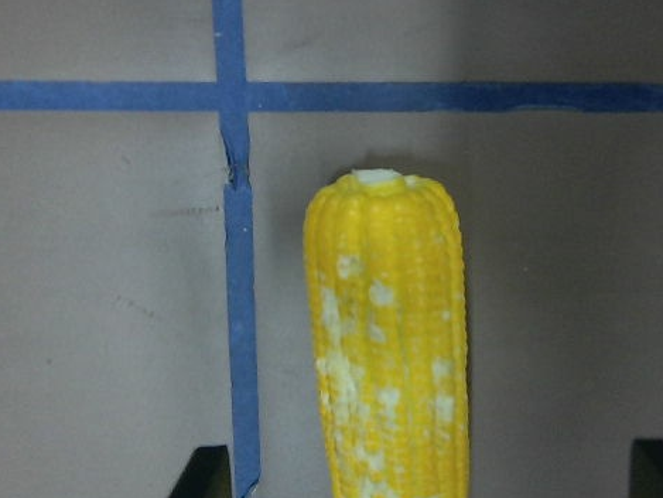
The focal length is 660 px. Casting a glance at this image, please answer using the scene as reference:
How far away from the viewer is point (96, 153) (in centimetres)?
22.7

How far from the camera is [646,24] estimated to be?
206 millimetres

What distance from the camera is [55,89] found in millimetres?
222

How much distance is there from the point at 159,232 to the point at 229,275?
2.8 cm

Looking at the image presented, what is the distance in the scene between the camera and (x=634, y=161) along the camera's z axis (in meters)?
0.22

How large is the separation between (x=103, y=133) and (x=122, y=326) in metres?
0.07

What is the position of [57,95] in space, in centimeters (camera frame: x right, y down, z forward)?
(-9.1, -5.1, 22.3)

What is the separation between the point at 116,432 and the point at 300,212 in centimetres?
11.0

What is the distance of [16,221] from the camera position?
235 millimetres

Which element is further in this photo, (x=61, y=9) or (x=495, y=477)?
(x=495, y=477)

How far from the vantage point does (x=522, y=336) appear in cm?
23.6

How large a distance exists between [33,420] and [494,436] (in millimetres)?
173

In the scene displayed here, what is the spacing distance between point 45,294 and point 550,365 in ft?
0.60

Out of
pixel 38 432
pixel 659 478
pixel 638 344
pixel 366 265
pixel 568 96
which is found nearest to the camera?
pixel 659 478

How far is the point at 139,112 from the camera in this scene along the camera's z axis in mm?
223

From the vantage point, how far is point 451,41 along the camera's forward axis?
8.31 inches

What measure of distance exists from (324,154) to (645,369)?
0.14 m

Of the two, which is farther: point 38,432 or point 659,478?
point 38,432

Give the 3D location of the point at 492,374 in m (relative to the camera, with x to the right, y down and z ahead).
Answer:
(0.059, 0.046, 0.240)

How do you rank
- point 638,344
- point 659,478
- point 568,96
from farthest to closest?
point 638,344 → point 568,96 → point 659,478

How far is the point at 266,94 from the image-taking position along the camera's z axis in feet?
0.72

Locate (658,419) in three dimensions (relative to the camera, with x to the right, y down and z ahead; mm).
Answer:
(123, 64, 241)

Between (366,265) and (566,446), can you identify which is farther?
(566,446)
